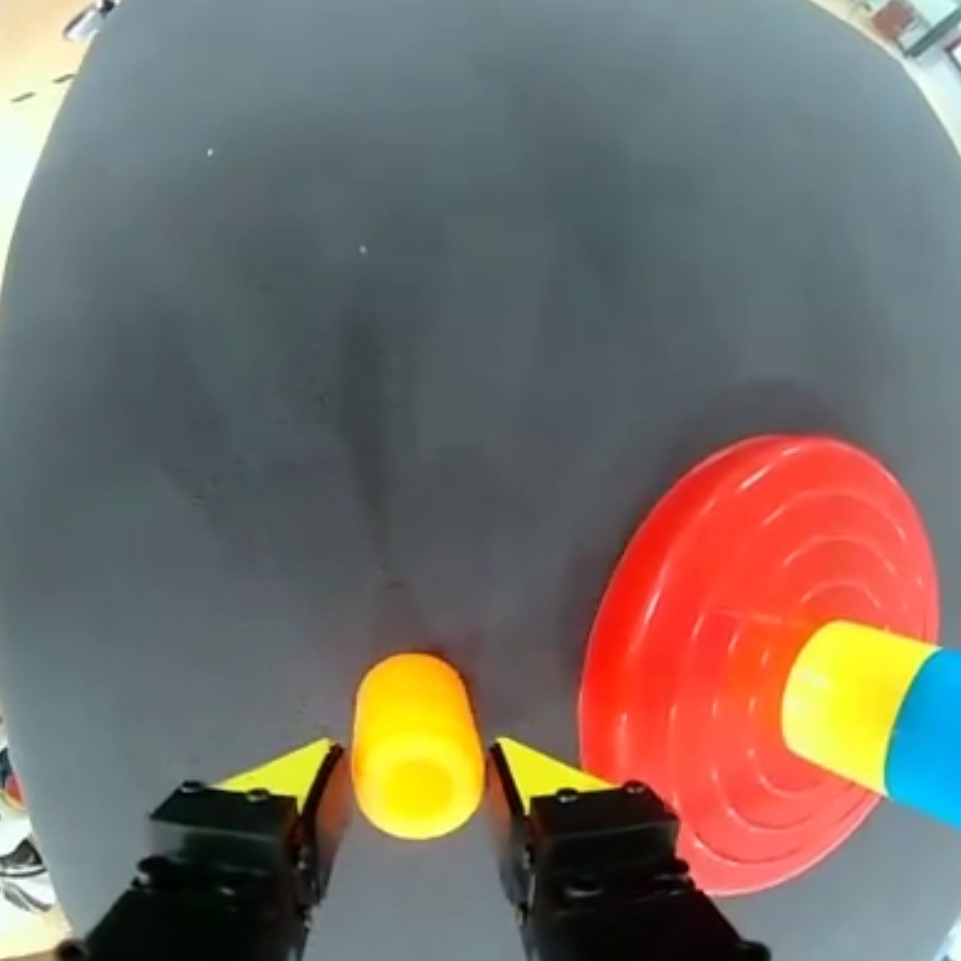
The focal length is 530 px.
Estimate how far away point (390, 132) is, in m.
0.14
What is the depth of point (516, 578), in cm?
15.0
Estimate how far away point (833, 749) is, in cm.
11.1
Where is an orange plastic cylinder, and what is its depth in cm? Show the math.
Position in the image: (412, 736)
Opposite edges: (352, 746), (481, 746)
Span in the image = 481 - 352 = 129 px
True span ~ 2.6 cm
Distance = focal length * true span / span in the image = 530 * 2.6 / 129 = 10.7 cm
